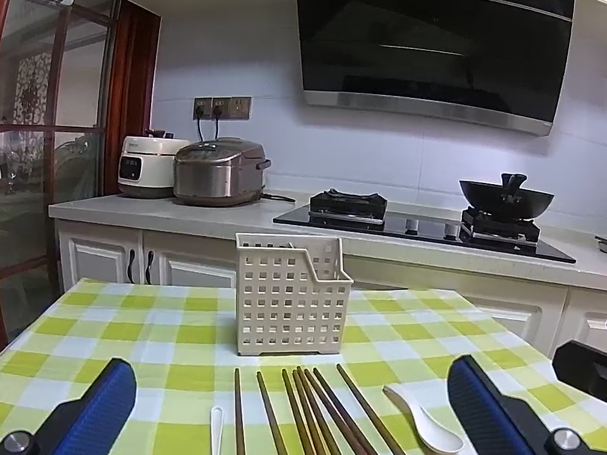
[request] What's the actual width across the cream perforated utensil holder? Reply in plain English.
[reply] Somewhere near 0.144 m.
[request] Which is nearer to the camera, would you say: the dark extractor hood or the table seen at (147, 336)? Reply in plain English.
[reply] It looks like the table is nearer.
[request] Camera-wise, the cream perforated utensil holder or the wok, which is closer? Reply in plain English.
[reply] Going with the cream perforated utensil holder.
[request] If you measured straight from the table to the cream perforated utensil holder seen at (292, 303) with a ruler, what would you get? Reply in plain English.
[reply] The distance is about 0.219 m.
